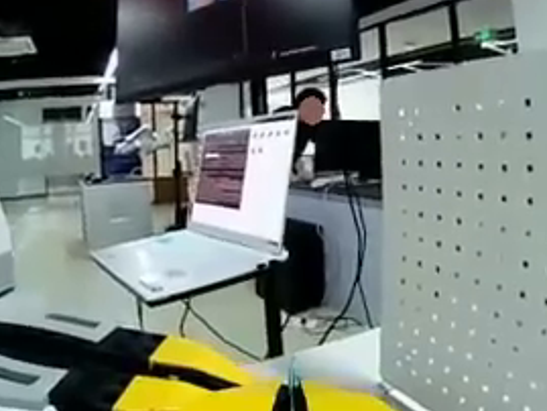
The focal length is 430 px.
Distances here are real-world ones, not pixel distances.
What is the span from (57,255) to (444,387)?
4.31 m

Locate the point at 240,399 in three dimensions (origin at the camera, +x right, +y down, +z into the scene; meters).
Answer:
(-0.008, 0.046, 0.093)

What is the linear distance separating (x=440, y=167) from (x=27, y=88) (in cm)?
592.7

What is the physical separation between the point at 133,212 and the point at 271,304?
142.17 inches

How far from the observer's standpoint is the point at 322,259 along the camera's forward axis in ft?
8.96

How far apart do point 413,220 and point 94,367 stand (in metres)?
0.37

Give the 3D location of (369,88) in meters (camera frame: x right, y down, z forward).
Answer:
(1.073, -1.305, 4.623)

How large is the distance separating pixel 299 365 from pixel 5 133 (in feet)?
18.85

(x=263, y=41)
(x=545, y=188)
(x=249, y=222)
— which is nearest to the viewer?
(x=545, y=188)

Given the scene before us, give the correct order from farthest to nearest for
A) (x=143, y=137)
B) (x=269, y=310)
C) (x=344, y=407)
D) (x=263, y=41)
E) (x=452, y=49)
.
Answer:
(x=143, y=137)
(x=452, y=49)
(x=269, y=310)
(x=263, y=41)
(x=344, y=407)

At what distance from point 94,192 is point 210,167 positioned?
3.50m

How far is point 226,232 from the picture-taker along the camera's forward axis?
2.799ft

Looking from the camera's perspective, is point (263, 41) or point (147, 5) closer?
point (263, 41)

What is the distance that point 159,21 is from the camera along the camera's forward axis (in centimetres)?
79.8

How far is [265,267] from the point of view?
27.42 inches

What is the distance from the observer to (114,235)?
413.6 cm

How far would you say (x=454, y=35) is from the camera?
3.72 meters

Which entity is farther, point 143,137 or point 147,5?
point 143,137

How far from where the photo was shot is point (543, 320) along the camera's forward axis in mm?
287

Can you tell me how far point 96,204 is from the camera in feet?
13.27

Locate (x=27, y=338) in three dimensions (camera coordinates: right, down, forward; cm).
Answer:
(-9.1, 5.1, 13.6)

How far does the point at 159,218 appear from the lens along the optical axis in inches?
179.40
